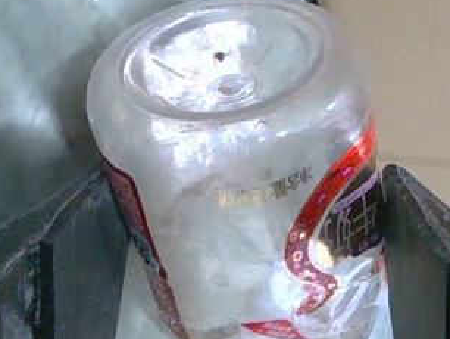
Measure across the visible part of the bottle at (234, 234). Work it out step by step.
Actual size ≈ 5.3 cm
Edge pixels: (144, 265), (380, 186)
Size in the image = √((380 − 144)² + (265 − 186)²) = 249 px
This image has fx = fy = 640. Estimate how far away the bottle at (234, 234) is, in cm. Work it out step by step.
Depth = focal length × actual size ÷ size in the image = 640 × 5.3 ÷ 249 = 13.6 cm
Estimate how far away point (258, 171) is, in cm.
12.1
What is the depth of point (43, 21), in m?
0.139
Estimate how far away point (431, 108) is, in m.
0.261
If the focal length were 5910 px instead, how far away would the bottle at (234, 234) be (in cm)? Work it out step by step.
Depth = focal length × actual size ÷ size in the image = 5910 × 5.3 ÷ 249 = 125.8 cm
